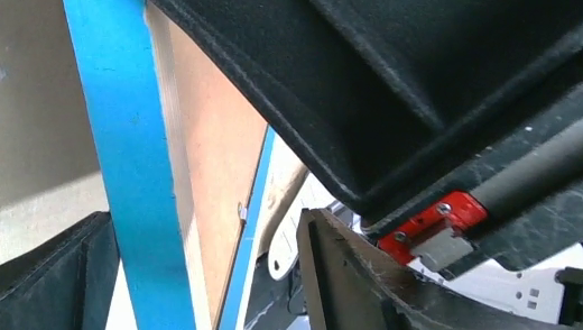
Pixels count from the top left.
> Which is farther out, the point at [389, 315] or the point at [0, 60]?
The point at [0, 60].
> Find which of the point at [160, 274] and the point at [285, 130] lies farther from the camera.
The point at [160, 274] is the more distant one.
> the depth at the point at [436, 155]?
Around 9.2 centimetres.
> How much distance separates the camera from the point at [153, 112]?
That's 11.6 centimetres.
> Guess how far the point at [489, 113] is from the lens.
8.8 centimetres or so.
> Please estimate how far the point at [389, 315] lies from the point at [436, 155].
That's roughly 3.2 centimetres.
